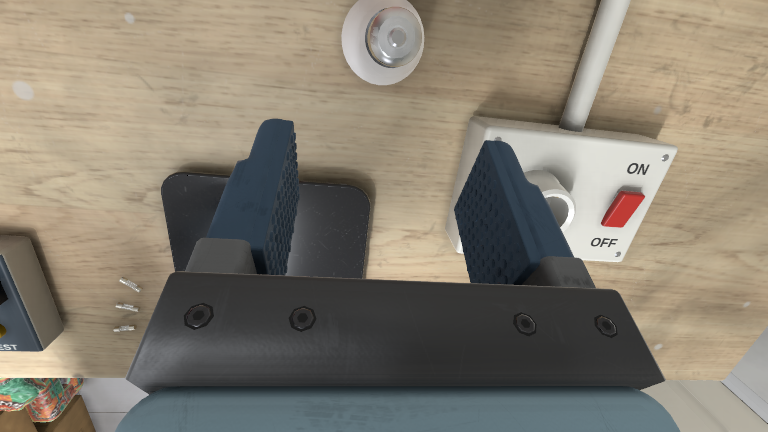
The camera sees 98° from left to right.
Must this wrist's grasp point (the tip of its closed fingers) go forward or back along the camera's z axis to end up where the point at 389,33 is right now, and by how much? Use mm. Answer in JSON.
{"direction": "forward", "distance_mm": 28}

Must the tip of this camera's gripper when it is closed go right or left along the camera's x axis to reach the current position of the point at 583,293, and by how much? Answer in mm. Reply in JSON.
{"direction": "right", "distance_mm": 43}

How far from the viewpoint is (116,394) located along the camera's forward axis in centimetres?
159.3

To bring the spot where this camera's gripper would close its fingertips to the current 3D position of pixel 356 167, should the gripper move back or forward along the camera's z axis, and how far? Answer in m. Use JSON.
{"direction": "forward", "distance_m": 0.164}

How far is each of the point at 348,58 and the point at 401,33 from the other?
0.252 ft

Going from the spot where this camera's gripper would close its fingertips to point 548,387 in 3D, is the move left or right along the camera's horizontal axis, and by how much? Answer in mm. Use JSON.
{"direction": "right", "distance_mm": 30}

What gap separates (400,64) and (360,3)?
0.231ft

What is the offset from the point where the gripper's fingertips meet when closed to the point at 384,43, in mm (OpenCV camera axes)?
(0, -65, 31)

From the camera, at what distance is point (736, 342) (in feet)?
1.465

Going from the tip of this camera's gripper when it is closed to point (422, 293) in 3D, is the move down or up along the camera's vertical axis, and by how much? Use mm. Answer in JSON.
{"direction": "down", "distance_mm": 33}

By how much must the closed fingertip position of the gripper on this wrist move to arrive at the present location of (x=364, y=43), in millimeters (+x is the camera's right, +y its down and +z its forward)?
(-11, -76, 53)

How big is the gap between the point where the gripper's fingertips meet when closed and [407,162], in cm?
17.0

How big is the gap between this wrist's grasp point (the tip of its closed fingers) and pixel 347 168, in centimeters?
16.9

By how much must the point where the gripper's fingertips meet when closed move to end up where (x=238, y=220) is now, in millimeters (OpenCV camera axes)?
(-35, 19, -49)

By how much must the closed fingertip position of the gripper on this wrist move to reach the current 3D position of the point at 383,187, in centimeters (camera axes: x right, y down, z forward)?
(-0.1, -0.8, 17.5)

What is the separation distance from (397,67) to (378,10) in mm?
29

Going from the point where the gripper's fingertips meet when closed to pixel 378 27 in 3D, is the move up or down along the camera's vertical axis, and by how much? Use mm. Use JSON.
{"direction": "up", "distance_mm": 72}

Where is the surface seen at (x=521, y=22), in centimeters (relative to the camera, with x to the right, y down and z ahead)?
(10.4, -14.7, 25.6)

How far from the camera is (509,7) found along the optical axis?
251 millimetres

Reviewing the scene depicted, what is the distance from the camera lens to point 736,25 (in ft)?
0.888
